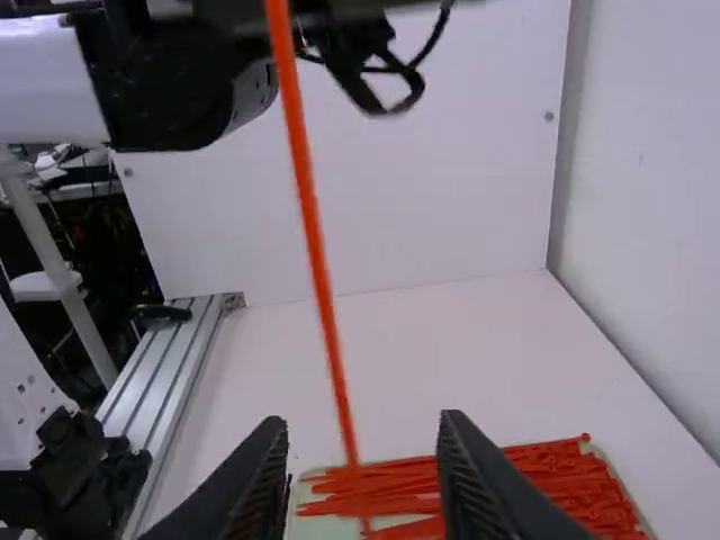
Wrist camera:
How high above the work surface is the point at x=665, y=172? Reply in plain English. Relative to the work surface, the height of the point at x=665, y=172 is 27.0 cm.
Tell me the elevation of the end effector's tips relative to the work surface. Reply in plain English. To bring its tips level with the work surface, the hand must descend 39.8 cm.
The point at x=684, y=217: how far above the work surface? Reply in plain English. Relative to the work surface, the height of the point at x=684, y=217 is 22.8 cm.
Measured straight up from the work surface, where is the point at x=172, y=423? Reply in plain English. The point at x=172, y=423 is 2.4 cm above the work surface.
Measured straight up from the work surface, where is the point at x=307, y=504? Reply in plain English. Relative to the work surface, the height of the point at x=307, y=504 is 0.0 cm.
